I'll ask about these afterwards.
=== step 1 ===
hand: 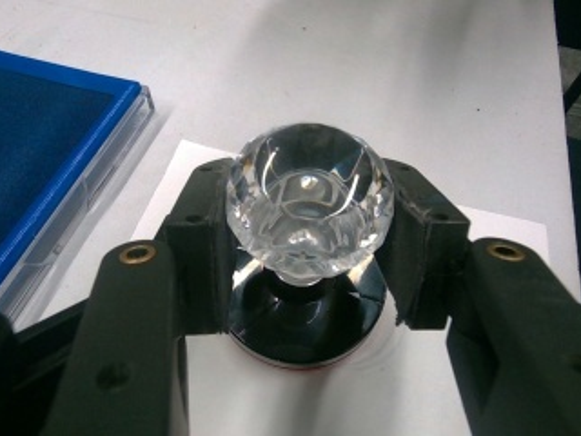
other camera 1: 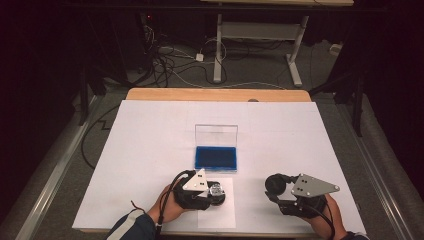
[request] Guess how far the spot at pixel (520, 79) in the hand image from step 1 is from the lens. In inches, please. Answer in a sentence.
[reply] It's 7.6 in away.
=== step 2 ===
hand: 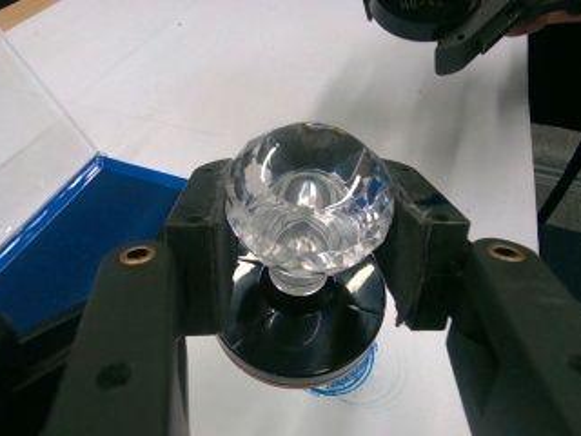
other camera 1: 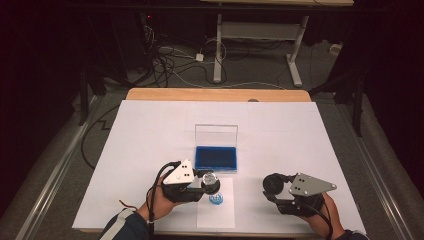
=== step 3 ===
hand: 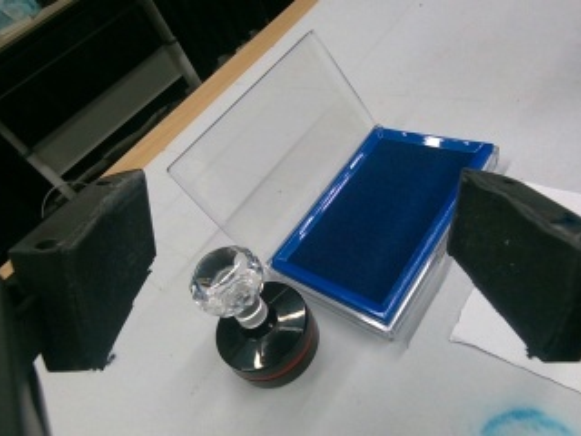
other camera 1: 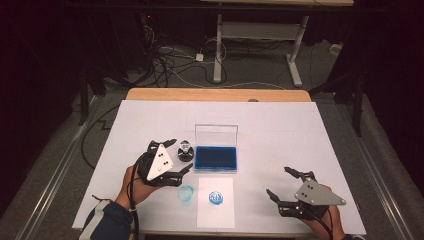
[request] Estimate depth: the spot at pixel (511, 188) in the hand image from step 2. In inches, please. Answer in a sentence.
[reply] That's 9.8 in.
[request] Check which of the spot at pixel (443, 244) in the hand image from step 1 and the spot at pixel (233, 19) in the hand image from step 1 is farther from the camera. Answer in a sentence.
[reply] The spot at pixel (233, 19) in the hand image from step 1, it's more distant.
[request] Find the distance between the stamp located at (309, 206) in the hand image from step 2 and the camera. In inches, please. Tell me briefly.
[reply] Close to 2.7 in.
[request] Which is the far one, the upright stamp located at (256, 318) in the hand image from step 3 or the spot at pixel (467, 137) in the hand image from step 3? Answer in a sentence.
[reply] The spot at pixel (467, 137) in the hand image from step 3 is further away.
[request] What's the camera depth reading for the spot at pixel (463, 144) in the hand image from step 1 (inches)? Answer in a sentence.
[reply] The camera is 6.7 in from the spot at pixel (463, 144) in the hand image from step 1.
